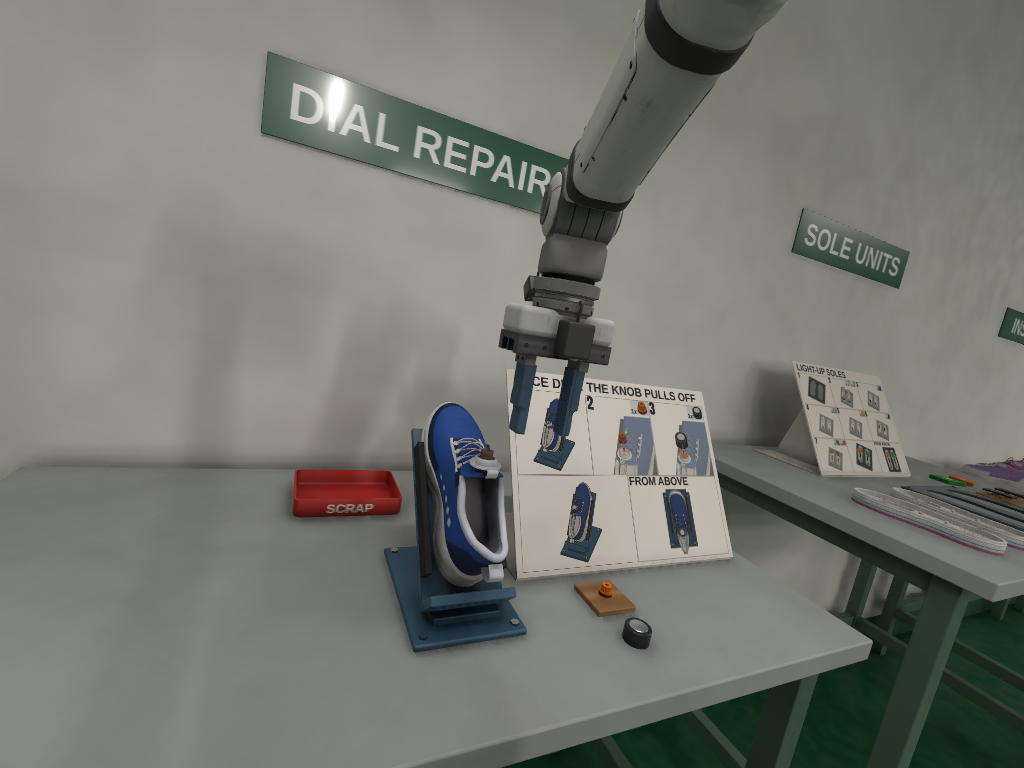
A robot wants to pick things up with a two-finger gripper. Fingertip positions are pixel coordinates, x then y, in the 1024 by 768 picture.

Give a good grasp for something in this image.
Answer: [[614, 628], [659, 647]]

